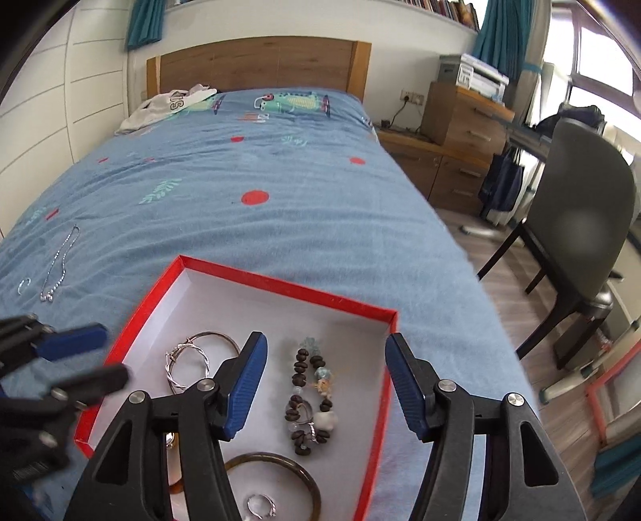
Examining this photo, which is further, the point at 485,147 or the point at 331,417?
the point at 485,147

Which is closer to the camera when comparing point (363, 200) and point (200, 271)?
point (200, 271)

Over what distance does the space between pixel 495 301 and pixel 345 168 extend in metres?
0.947

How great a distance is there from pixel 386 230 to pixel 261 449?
0.971 feet

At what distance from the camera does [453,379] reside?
7.19 inches

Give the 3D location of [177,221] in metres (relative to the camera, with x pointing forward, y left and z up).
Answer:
(0.302, 0.213, 0.074)

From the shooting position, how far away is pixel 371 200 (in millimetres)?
397

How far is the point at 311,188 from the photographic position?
404 millimetres

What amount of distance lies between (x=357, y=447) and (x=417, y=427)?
0.101 m

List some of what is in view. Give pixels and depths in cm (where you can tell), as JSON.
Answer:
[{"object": "dark chair", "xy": [580, 224]}, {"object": "twisted silver bangle", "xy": [188, 367]}, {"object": "dark bangle", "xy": [289, 465]}, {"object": "red box", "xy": [280, 282], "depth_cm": 19.5}, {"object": "brown bead bracelet", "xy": [308, 400]}, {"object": "small silver ring", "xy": [24, 285]}]

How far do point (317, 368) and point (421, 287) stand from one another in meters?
0.150

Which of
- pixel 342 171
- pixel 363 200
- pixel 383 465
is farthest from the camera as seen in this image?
pixel 342 171

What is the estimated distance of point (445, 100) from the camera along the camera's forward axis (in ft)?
3.626

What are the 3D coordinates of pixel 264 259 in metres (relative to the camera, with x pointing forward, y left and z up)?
(0.263, 0.068, 0.015)

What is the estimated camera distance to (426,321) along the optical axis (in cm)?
22.8

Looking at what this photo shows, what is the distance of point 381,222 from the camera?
34.6 cm

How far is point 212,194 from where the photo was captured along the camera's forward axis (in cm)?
36.6

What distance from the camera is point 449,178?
4.442ft
